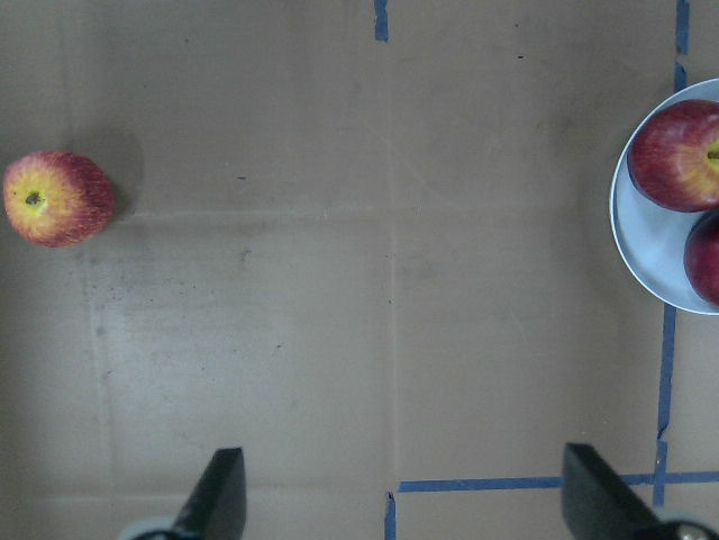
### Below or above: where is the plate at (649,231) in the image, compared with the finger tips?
above

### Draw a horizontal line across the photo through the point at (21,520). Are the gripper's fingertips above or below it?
above

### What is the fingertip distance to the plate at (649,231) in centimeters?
34.9 cm

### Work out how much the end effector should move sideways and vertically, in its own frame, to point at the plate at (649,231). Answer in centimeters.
21.6 cm right / 6.3 cm up

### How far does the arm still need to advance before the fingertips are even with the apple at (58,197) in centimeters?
20.6 cm

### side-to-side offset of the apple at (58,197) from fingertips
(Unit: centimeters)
22.3 cm left

